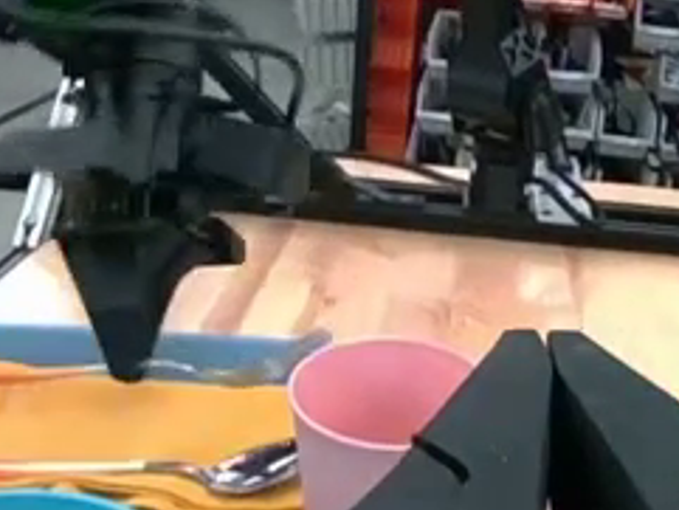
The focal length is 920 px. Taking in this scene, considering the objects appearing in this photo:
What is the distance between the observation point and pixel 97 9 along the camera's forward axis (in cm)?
43.6

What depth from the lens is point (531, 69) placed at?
717mm

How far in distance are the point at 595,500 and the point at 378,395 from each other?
31.4cm

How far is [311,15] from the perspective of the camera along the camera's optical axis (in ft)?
8.70

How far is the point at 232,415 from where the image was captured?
509mm

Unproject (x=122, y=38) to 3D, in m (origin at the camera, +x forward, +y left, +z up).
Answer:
(0.442, 0.101, 0.103)

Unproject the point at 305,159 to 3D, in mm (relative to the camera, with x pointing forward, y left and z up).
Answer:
(474, 16, 50)

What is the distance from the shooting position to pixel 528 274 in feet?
2.34

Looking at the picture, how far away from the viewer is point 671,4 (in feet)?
6.79

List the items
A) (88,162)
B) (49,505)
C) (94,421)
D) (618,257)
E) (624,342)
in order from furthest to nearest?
1. (618,257)
2. (624,342)
3. (94,421)
4. (88,162)
5. (49,505)

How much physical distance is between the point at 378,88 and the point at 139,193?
2.17 meters

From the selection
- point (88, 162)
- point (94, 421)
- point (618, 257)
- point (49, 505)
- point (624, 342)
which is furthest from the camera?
point (618, 257)

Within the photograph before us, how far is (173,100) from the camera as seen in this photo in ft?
1.48

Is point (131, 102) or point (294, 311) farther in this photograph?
point (294, 311)

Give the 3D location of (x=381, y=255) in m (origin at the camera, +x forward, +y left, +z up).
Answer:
(0.738, -0.036, 0.001)

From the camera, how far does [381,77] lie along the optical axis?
2523 millimetres

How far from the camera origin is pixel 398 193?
2.667 feet

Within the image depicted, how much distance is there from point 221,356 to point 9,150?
208 mm

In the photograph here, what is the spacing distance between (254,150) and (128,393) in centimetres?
16.7

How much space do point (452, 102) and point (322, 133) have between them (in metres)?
2.06

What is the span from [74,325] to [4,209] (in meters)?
2.38

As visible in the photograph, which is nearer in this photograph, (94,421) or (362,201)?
(94,421)

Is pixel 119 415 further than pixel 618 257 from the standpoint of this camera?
No
